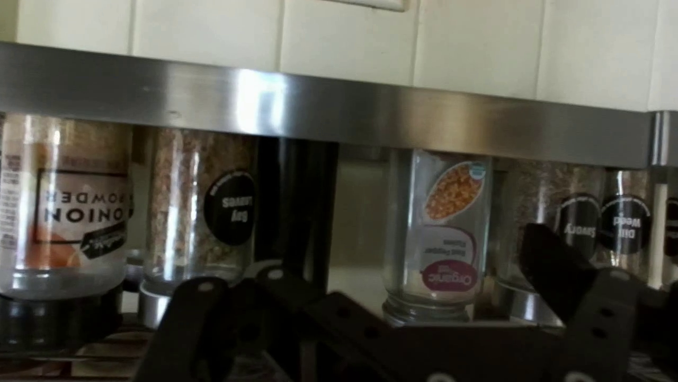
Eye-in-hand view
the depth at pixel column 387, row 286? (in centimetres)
19.2 centimetres.
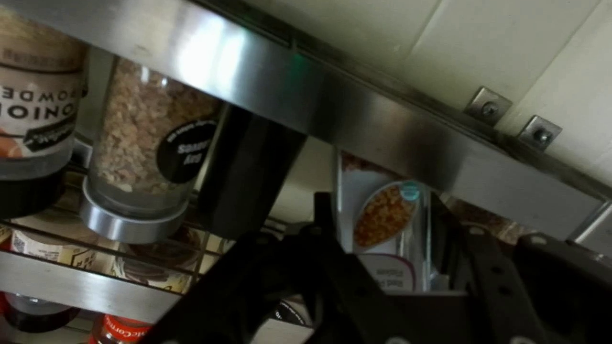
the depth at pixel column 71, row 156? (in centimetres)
17.0 centimetres.
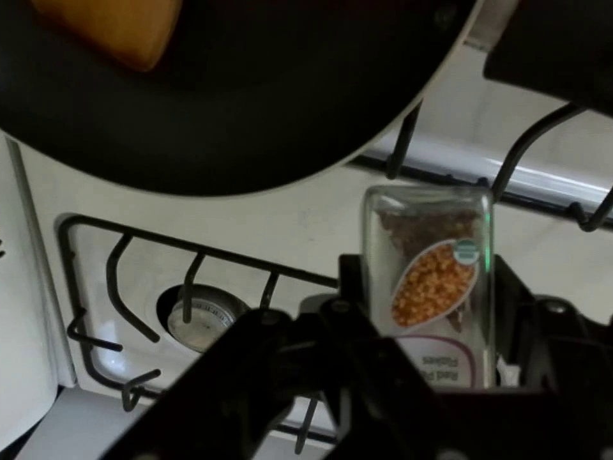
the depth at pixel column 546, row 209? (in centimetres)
27.8 centimetres.
